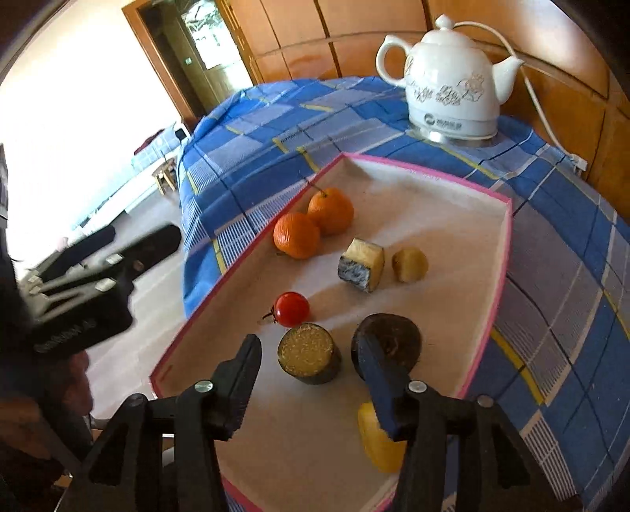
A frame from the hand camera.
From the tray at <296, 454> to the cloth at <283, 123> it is 54 centimetres.
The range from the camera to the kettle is 19 centimetres.
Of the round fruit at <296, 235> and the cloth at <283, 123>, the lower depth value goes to the round fruit.
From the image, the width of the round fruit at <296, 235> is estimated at 4 centimetres.
